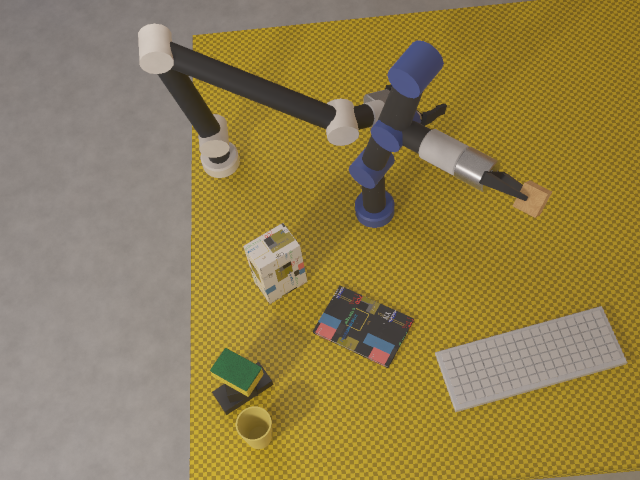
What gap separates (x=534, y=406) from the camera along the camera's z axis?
1984 mm

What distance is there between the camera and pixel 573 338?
6.669 feet

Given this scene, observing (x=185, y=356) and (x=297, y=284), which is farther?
(x=185, y=356)

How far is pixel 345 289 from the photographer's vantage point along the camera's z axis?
84.11 inches

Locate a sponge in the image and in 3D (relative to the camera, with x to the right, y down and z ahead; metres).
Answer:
(236, 372), at (-0.164, 0.260, 1.968)

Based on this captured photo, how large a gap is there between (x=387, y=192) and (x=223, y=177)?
0.385 metres

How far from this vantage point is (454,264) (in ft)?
7.069

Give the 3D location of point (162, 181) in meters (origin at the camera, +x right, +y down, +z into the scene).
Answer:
(-0.495, -0.184, 3.158)

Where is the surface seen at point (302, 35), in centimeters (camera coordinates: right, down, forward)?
(-4.4, -51.1, 250.8)

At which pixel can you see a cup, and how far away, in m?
[254,427], 2.005 m

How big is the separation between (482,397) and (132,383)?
1.198 meters

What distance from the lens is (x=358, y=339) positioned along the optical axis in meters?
2.077

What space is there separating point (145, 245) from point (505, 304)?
1325 millimetres

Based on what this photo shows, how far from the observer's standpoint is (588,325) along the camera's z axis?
2.041 metres

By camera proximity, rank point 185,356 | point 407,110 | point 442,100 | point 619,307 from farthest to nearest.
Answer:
point 185,356
point 442,100
point 619,307
point 407,110

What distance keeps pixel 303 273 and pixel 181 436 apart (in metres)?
0.842

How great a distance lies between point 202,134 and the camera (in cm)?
219.4

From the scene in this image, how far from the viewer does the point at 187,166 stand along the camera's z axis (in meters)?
3.178

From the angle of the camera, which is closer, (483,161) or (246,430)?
(483,161)
